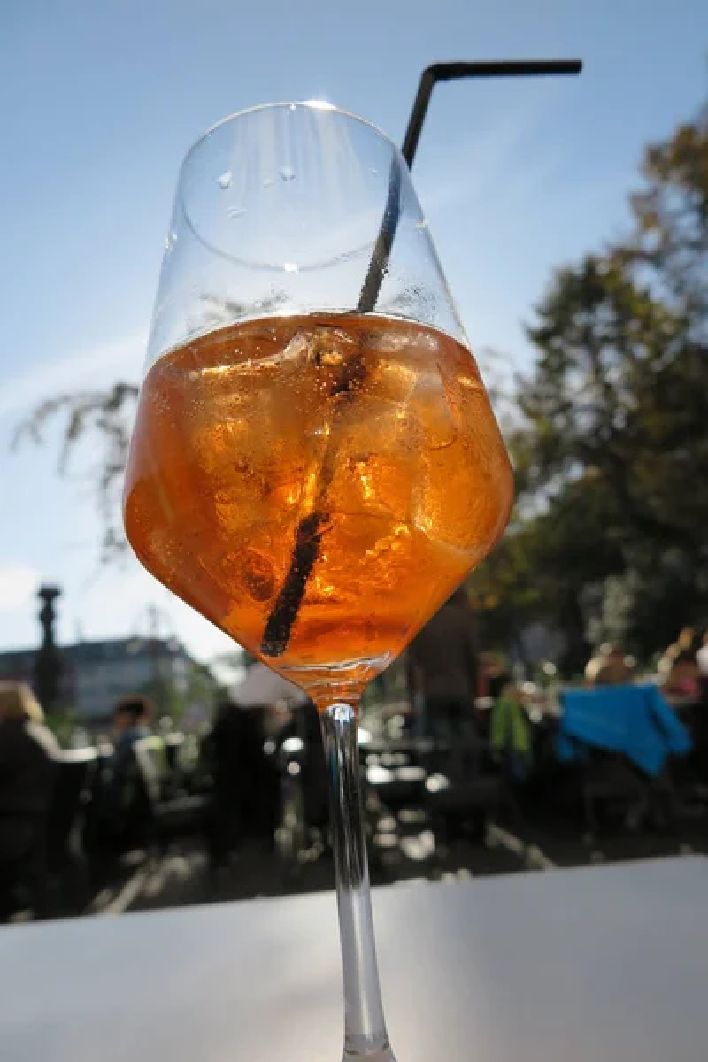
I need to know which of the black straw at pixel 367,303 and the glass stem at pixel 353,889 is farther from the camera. the black straw
